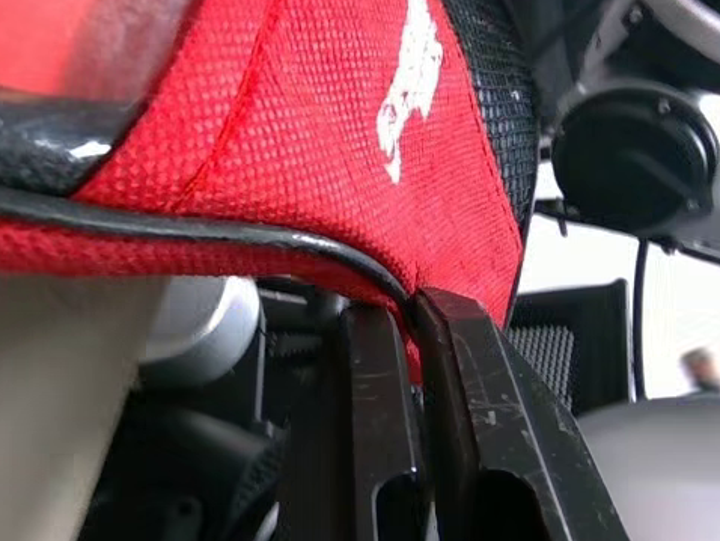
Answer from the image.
Is it more than 20 centimetres from the camera to the case at pixel (354, 103)? Write 1 for yes and 0 for no.
0

Is it more than 8 centimetres from the camera to the spot at (68, 174)? Write 1 for yes and 0 for no.
0

Is it more than 3 centimetres from the camera to the spot at (225, 109)? Write 1 for yes and 0 for no.
1

Is it more than 11 centimetres from the camera to the spot at (589, 83)? Write 1 for yes and 0 for no.
1

Is it more than 50 centimetres from the camera to the spot at (645, 26)? Write 1 for yes and 0 for no.
0

